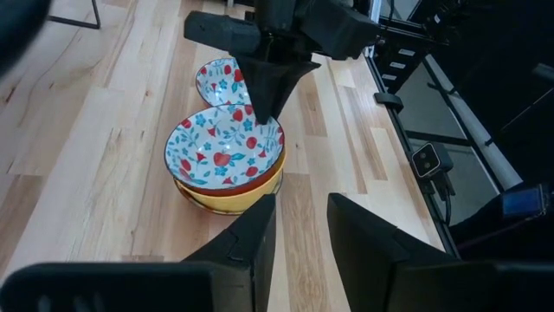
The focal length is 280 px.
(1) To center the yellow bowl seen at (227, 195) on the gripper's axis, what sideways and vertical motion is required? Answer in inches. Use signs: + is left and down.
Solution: (2.2, 2.3)
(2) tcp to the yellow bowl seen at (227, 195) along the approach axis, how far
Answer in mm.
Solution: 121
